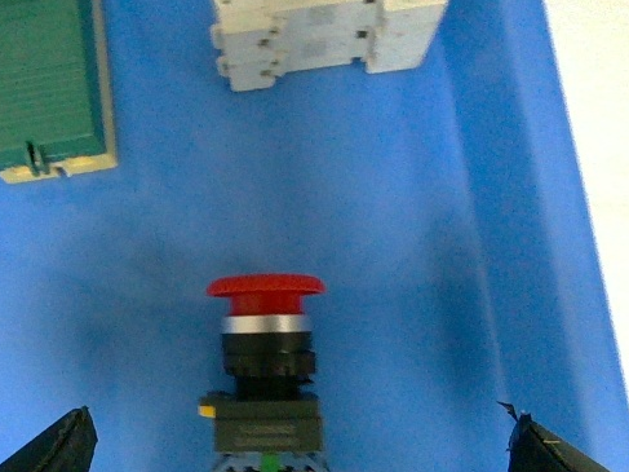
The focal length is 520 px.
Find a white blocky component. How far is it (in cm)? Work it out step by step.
Location: (324, 32)
Opposite edges: (212, 39), (432, 39)
Size in pixels = 432 - 212 = 220 px
Physical size ≈ 7.7 cm
Distance from the camera = focal length · physical size / size in pixels = 520 · 7.7 / 220 = 18.2 cm
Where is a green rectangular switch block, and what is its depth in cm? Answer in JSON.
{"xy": [36, 79], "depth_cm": 17.0}
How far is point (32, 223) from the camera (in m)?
0.193
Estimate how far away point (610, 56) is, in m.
0.198
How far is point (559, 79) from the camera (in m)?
0.162
